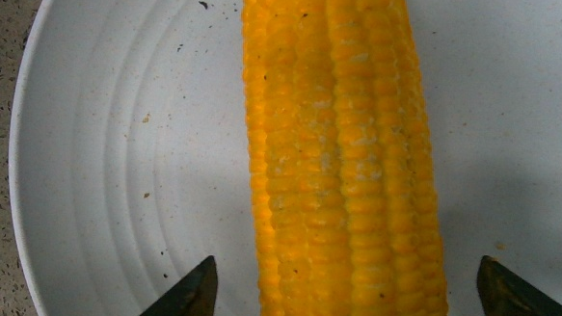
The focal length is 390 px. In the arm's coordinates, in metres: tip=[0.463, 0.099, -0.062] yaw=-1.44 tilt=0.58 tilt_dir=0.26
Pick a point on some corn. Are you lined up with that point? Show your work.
Corn: at (342, 186)
Spot straight below the gripper: (339, 266)
Error right in the picture ~ 0.001 m
Error up in the picture ~ 0.020 m
Picture right, in the arm's axes = (cos(yaw), sin(yaw)) = (cos(-1.44), sin(-1.44)) = (0.130, -0.991)
Picture up, in the arm's axes = (-sin(yaw), cos(yaw)) = (0.991, 0.130)
Move = error right * picture right + error up * picture up = 0.001 * (0.130, -0.991) + 0.020 * (0.991, 0.130) = (0.020, 0.002) m
New position = tip + move = (0.463, 0.099) + (0.020, 0.002) = (0.483, 0.101) m
Length of the move = sqrt(0.020**2 + 0.002**2) = 0.02010 m
Lined up (within 0.02 m)? 0.02010 >= 0.02, so no
